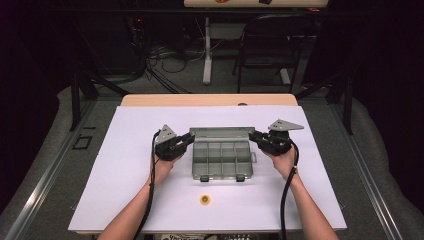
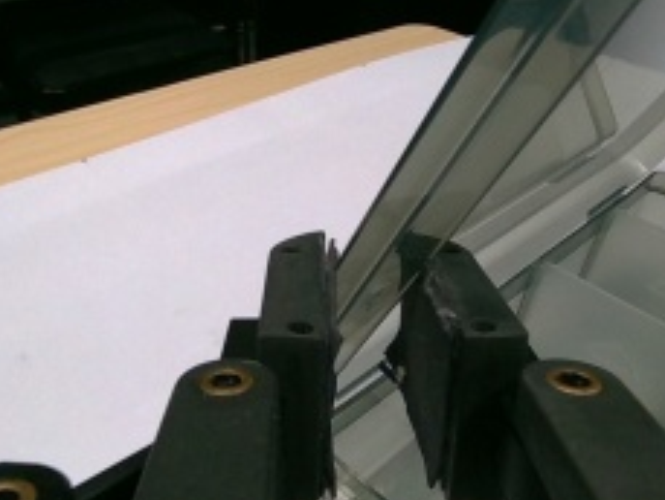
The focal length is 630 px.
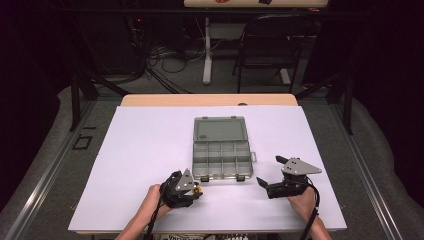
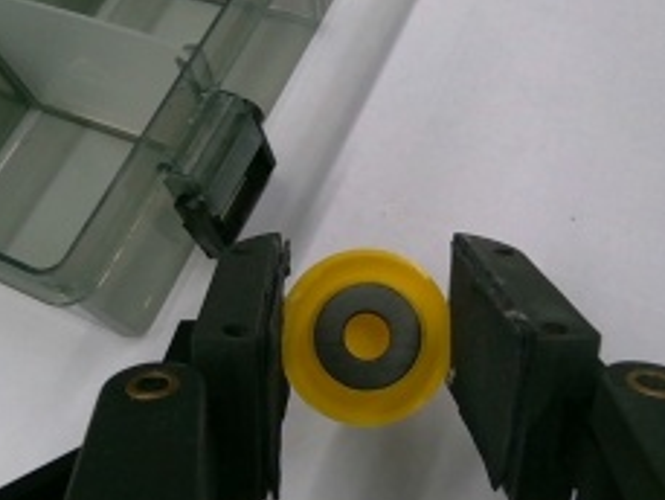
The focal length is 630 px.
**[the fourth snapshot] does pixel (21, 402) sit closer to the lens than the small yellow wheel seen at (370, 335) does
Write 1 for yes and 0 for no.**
0

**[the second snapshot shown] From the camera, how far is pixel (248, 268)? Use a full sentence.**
Pixel (248, 268) lies at roughly 25.1cm from the camera.

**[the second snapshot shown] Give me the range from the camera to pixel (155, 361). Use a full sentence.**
The range from the camera to pixel (155, 361) is 20.7cm.

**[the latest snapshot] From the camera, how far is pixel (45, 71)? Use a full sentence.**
The z-distance from the camera to pixel (45, 71) is 15.1cm.

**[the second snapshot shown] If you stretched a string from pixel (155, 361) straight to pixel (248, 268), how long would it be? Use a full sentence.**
Pixel (155, 361) and pixel (248, 268) sit about 5.9cm from each other.

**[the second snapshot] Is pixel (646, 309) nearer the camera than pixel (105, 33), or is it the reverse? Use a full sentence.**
Depth-wise, of pixel (646, 309) and pixel (105, 33), the nearer is pixel (646, 309).

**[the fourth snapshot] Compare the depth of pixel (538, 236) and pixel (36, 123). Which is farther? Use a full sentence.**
Of pixel (538, 236) and pixel (36, 123), the more distant from the viewpoint is pixel (36, 123).

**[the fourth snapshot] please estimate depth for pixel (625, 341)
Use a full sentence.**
The depth of pixel (625, 341) is 13.1cm.

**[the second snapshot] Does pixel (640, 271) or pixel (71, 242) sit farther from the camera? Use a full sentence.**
When pixel (640, 271) and pixel (71, 242) are compared by camera distance, the farther is pixel (71, 242).

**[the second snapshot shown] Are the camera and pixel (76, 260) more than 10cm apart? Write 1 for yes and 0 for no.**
1

